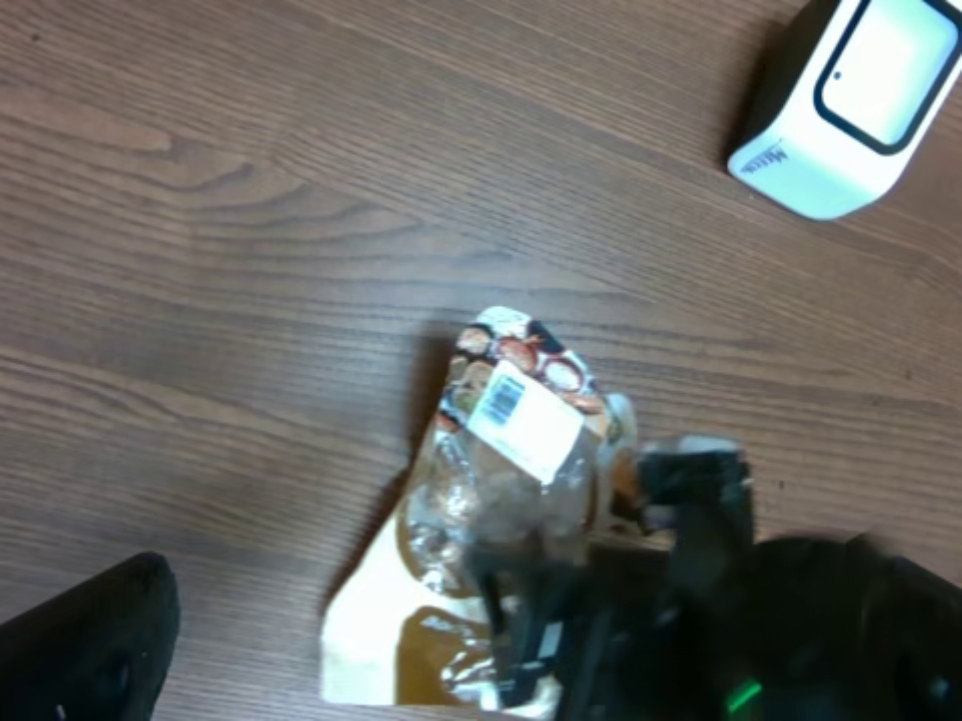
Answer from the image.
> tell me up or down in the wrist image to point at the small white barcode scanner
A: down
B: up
B: up
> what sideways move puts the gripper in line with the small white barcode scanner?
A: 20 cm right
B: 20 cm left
A: 20 cm right
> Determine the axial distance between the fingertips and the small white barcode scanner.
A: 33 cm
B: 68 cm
A: 33 cm
